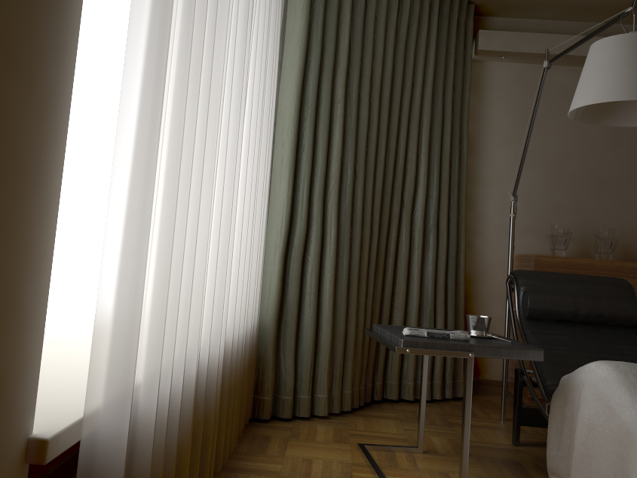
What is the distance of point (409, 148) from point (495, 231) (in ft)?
3.08

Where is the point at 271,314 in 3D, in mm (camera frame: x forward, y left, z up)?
(3145, 220, -352)

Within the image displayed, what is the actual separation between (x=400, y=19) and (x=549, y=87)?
4.18 ft

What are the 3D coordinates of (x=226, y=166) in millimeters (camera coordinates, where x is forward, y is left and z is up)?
(1971, 275, 215)

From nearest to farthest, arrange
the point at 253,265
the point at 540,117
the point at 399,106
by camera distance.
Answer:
1. the point at 253,265
2. the point at 399,106
3. the point at 540,117

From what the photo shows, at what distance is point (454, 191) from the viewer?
4.08 metres

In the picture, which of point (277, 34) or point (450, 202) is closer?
point (277, 34)

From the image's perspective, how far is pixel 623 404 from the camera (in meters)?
2.06

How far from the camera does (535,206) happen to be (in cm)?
437

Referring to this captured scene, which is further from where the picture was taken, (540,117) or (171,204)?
(540,117)

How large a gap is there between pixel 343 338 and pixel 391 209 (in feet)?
2.71

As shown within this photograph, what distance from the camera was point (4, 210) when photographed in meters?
0.85

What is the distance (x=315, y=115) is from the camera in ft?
10.7

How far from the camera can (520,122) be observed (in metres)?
4.39

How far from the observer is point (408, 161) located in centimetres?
385

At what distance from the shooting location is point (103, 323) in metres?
1.05

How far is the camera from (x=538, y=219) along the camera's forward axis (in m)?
4.37

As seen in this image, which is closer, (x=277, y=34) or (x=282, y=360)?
(x=277, y=34)

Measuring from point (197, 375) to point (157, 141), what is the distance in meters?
0.83

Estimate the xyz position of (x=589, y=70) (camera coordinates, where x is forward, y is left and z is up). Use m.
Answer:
(2.50, -1.02, 0.63)

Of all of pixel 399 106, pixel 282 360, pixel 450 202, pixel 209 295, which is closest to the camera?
pixel 209 295

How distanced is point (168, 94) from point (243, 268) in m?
1.22

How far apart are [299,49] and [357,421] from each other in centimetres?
183
